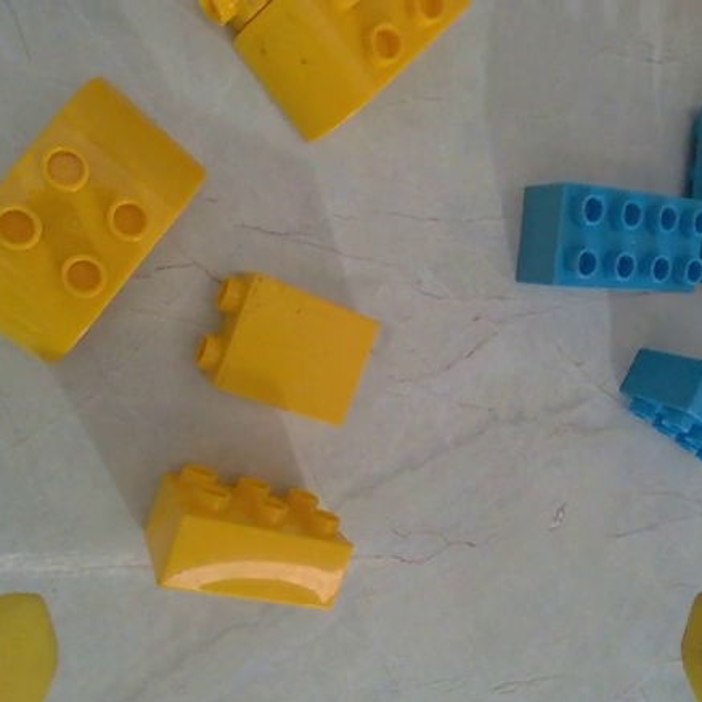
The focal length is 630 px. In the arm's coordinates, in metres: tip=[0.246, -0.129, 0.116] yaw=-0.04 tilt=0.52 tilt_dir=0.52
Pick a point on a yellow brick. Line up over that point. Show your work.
Yellow brick: at (293, 349)
Spot straight below the gripper: (213, 454)
Offset right in the picture ≈ 0.019 m
Offset up in the picture ≈ 0.032 m
Picture right, in the arm's axes = (cos(yaw), sin(yaw)) = (cos(-0.04), sin(-0.04)) = (0.999, -0.040)
Picture up, in the arm's axes = (-sin(yaw), cos(yaw)) = (0.040, 0.999)
Move = offset right × picture right + offset up × picture up = 0.019 × (0.999, -0.040) + 0.032 × (0.040, 0.999) = (0.020, 0.031) m
Target = tip + move = (0.246, -0.129) + (0.020, 0.031) = (0.266, -0.098) m
Length of the move = √(0.020² + 0.031²) = 0.037 m
Already lined up (within 0.02 m)? 0.037 ≥ 0.02, so no
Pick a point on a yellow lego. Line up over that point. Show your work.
Yellow lego: at (103, 183)
Spot straight below the gripper: (213, 454)
Offset right in the picture ≈ -0.025 m
Offset up in the picture ≈ 0.071 m
Picture right, in the arm's axes = (cos(yaw), sin(yaw)) = (cos(-0.04), sin(-0.04)) = (0.999, -0.040)
Picture up, in the arm's axes = (-sin(yaw), cos(yaw)) = (0.040, 0.999)
Move = offset right × picture right + offset up × picture up = -0.025 × (0.999, -0.040) + 0.071 × (0.040, 0.999) = (-0.022, 0.072) m
Target = tip + move = (0.246, -0.129) + (-0.022, 0.072) = (0.224, -0.057) m
Length of the move = √((-0.022)² + 0.072²) = 0.075 m
Already lined up (within 0.02 m)? 0.075 ≥ 0.02, so no
